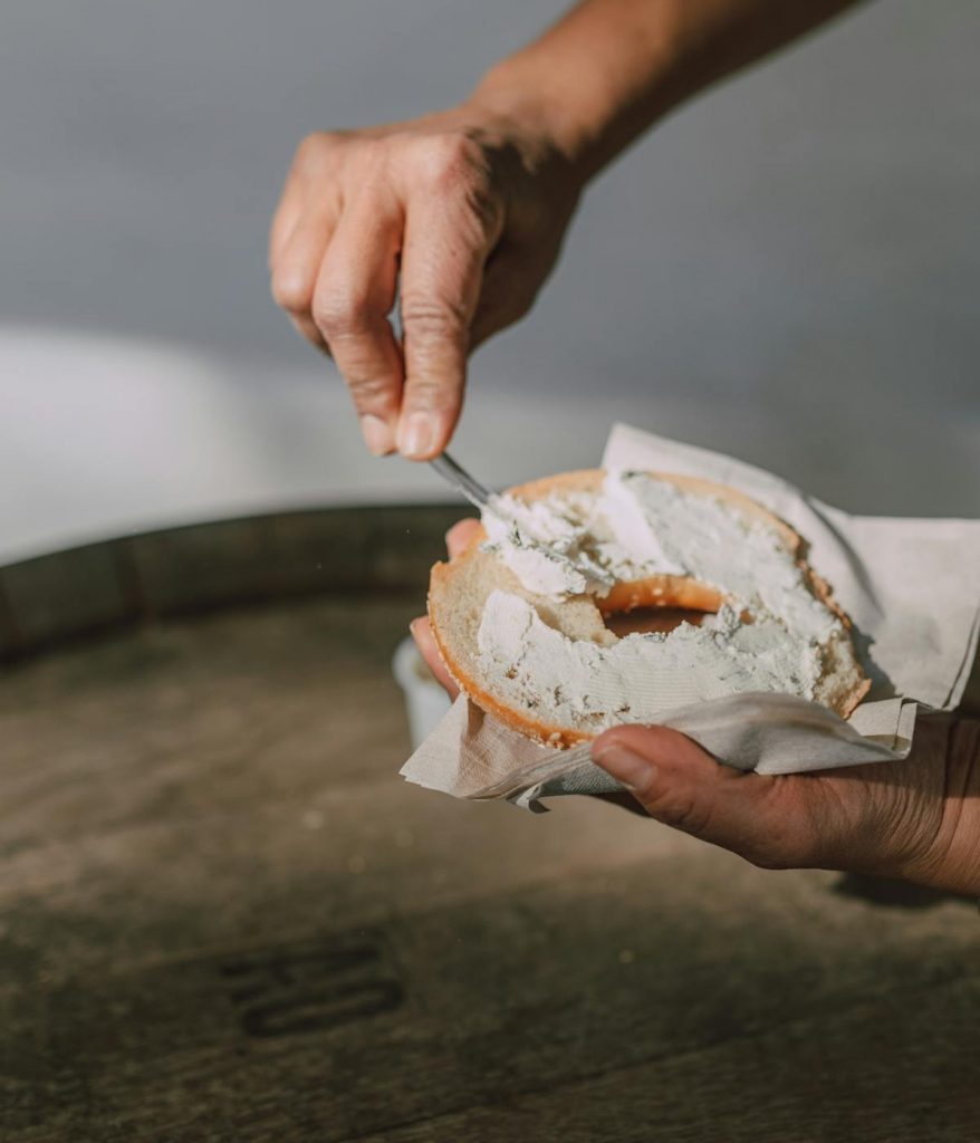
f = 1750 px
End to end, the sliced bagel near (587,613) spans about 0.11 m.
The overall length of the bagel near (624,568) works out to 0.11 m.
